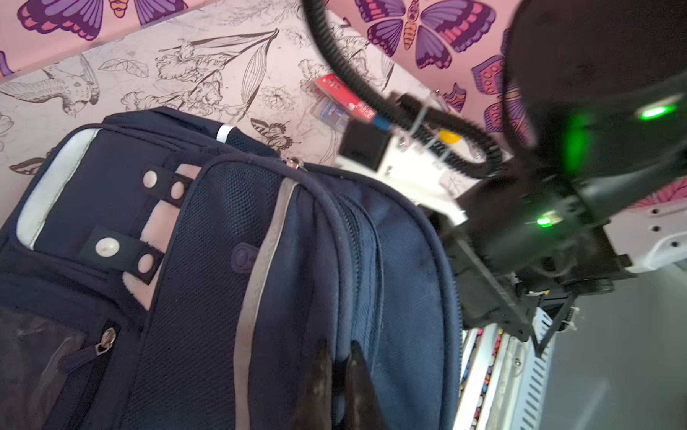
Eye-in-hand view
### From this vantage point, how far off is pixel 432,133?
~16.5 centimetres

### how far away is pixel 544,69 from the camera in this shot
~9.7 centimetres

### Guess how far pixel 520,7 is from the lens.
~10.9 centimetres

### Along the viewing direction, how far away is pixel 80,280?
~23.3 centimetres

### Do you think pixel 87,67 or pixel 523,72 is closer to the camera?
pixel 523,72

